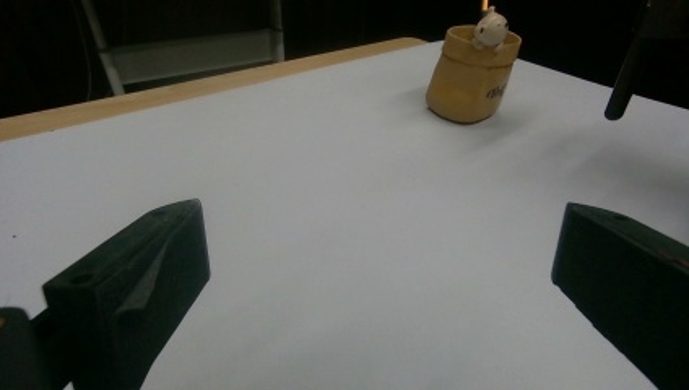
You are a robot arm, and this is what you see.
Of the two, the point at (413, 108) and the pot seen at (472, 77), the farther is the point at (413, 108).
Of the point at (574, 273) and the point at (368, 108), the one with the larger depth is the point at (368, 108).
In the depth comparison of the point at (637, 236) and the point at (161, 109), the closer one is the point at (637, 236).
